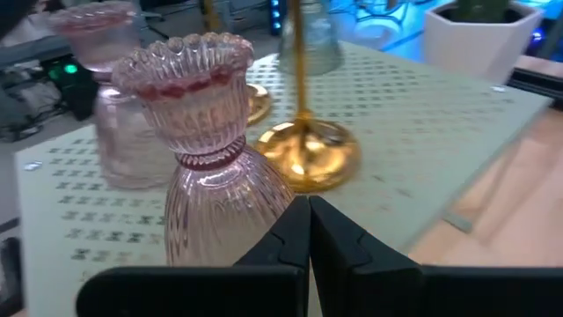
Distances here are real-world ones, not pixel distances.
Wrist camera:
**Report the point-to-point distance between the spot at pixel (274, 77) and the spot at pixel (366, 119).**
~4.4 in

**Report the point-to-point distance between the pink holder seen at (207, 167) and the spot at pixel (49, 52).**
~127.5 in

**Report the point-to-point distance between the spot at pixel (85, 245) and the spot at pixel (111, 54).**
~4.0 in

